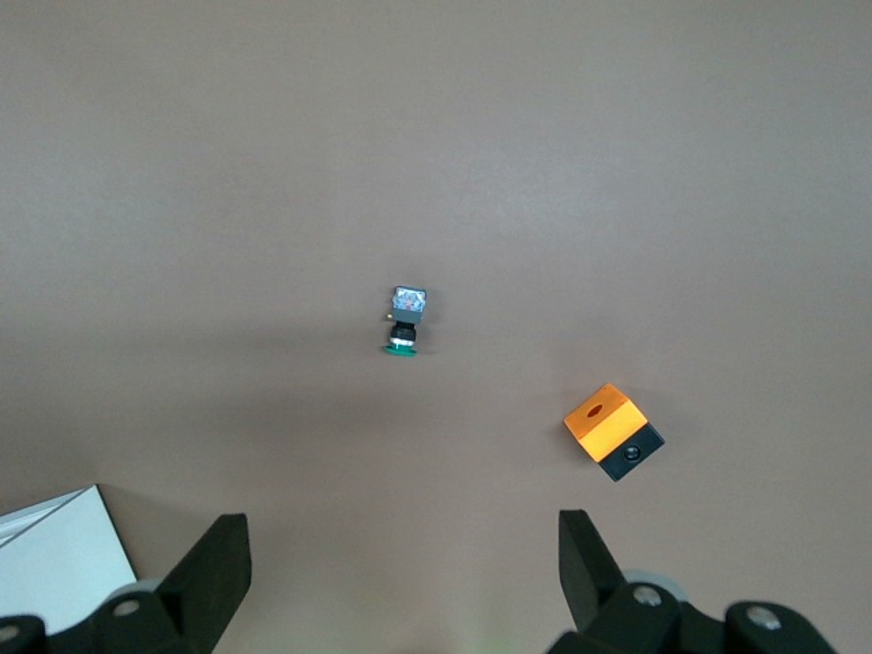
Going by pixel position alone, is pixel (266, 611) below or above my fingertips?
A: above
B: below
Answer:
B
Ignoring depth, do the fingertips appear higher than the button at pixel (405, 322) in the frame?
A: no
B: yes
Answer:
A
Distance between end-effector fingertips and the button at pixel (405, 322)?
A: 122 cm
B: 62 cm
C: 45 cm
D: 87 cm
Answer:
C
